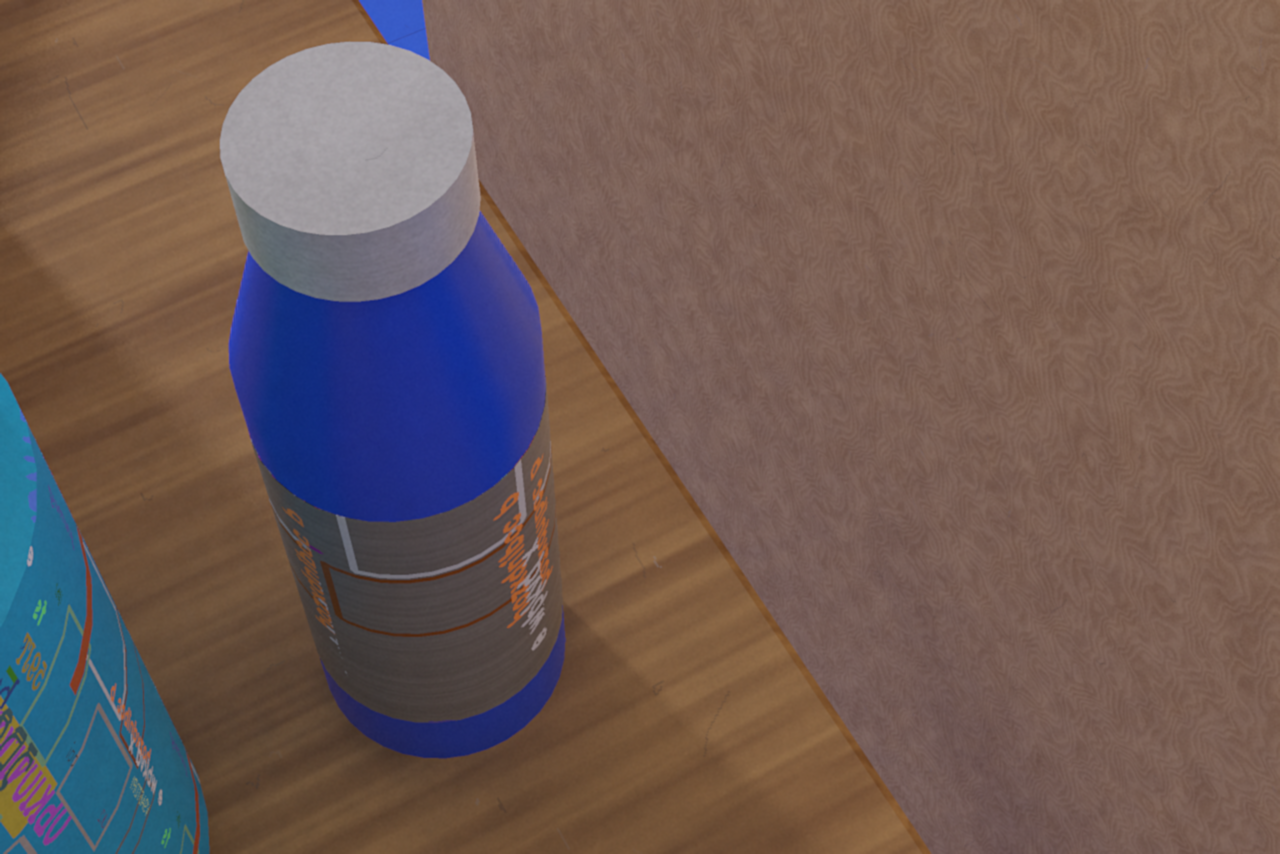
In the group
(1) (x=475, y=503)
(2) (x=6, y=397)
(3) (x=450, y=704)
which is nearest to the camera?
(2) (x=6, y=397)

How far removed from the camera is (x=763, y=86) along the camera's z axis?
2.854 feet

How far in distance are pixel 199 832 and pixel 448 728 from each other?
0.141 ft

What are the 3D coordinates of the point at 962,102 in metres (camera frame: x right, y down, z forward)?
(0.115, -0.116, 0.716)

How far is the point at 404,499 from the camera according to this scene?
0.884 ft

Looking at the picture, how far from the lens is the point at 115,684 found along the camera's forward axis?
0.886 ft

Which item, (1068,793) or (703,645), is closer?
(703,645)

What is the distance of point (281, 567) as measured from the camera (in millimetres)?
363

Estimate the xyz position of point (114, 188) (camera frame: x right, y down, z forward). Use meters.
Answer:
(-0.107, -0.049, 0.410)

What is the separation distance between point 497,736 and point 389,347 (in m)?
0.112

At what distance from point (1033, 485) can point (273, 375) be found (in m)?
0.579

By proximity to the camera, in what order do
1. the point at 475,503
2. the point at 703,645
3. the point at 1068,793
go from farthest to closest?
the point at 1068,793
the point at 703,645
the point at 475,503

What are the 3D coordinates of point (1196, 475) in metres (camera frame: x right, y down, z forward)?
(0.189, 0.016, 0.681)

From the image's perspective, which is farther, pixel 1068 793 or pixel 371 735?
pixel 1068 793

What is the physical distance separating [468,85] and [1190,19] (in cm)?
78.3

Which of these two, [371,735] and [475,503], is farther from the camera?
[371,735]

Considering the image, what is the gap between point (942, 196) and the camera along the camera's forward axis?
2.499ft

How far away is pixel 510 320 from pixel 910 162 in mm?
532

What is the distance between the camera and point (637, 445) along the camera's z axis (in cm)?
37.7

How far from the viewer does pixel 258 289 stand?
25.3cm

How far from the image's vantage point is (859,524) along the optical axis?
3.273 ft

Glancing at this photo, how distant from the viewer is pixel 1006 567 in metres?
0.858

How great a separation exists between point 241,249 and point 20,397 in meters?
0.052
